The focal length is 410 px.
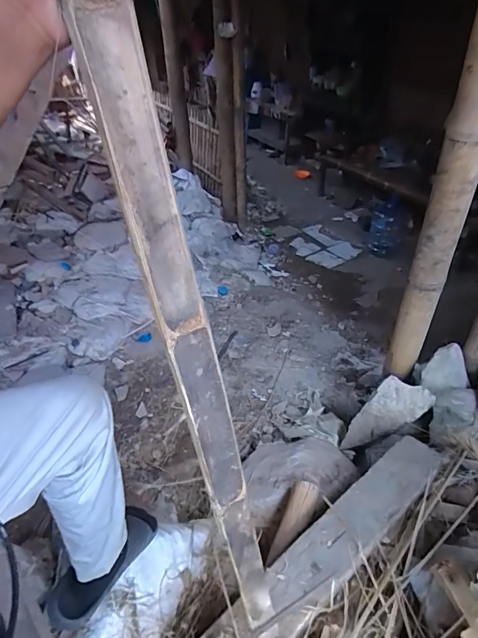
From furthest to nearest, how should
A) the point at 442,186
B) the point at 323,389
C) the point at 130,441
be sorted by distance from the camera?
the point at 323,389, the point at 130,441, the point at 442,186

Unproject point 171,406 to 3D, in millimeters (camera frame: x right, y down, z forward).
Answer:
(-270, 350, 1623)

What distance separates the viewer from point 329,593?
785mm

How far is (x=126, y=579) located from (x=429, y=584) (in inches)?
25.54

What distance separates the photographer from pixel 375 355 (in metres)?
1.945

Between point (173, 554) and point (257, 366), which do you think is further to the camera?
point (257, 366)

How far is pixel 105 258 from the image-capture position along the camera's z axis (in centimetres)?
251.2

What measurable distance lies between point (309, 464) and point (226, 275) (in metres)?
1.628

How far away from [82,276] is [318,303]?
4.769ft

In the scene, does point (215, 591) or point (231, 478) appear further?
point (215, 591)

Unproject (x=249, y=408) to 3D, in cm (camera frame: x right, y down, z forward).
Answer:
(4.4, 35.7, 162.4)

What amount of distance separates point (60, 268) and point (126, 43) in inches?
92.56

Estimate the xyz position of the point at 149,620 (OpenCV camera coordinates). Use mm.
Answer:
(-180, 610, 824)

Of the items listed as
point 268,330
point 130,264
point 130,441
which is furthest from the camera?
point 130,264

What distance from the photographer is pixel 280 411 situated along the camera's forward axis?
5.218ft

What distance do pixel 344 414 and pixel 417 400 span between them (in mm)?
358

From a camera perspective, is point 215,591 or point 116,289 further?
point 116,289

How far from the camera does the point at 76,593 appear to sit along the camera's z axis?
81.7cm

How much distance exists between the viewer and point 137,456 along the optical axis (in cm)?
142.6

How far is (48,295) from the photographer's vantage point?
2.169 metres

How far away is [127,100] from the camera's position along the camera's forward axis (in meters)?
0.346

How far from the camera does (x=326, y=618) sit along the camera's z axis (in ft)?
2.589

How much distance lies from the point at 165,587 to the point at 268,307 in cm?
168.6
